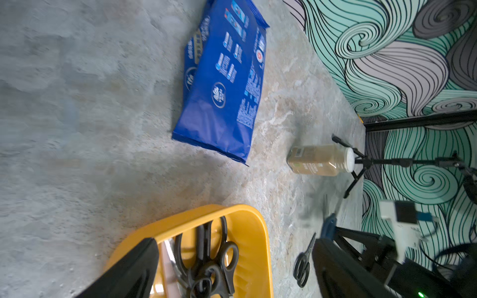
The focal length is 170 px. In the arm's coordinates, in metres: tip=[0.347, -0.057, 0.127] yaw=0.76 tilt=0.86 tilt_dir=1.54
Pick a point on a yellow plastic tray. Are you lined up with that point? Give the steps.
Yellow plastic tray: pixel (246, 222)
Going straight down, the gripper lands at: (192, 223)
Error right in the picture ≈ 0.083 m
Error up in the picture ≈ -0.021 m
Picture right, in the arm's axes = (cos(yaw), sin(yaw)) = (cos(0.76), sin(0.76)) = (0.725, 0.689)
Picture up, in the arm's axes = (-sin(yaw), cos(yaw)) = (-0.689, 0.725)
Move = error right × picture right + error up × picture up = 0.083 × (0.725, 0.689) + (-0.021) × (-0.689, 0.725) = (0.075, 0.042) m
Goal = tip + move = (0.347, -0.057) + (0.075, 0.042) = (0.422, -0.015) m
Distance to move = √(0.075² + 0.042²) = 0.086 m
Lined up (within 0.02 m)? 0.086 ≥ 0.02, so no
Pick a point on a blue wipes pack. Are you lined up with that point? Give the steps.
Blue wipes pack: pixel (224, 52)
Going straight down, the gripper lands at: (192, 223)
Error right in the picture ≈ 0.047 m
Error up in the picture ≈ 0.170 m
Picture right, in the arm's axes = (cos(yaw), sin(yaw)) = (cos(0.76), sin(0.76)) = (0.725, 0.689)
Picture up, in the arm's axes = (-sin(yaw), cos(yaw)) = (-0.689, 0.725)
Move = error right × picture right + error up × picture up = 0.047 × (0.725, 0.689) + 0.170 × (-0.689, 0.725) = (-0.083, 0.156) m
Goal = tip + move = (0.347, -0.057) + (-0.083, 0.156) = (0.264, 0.099) m
Distance to move = √((-0.083)² + 0.156²) = 0.177 m
Lined up (within 0.02 m)? 0.177 ≥ 0.02, so no
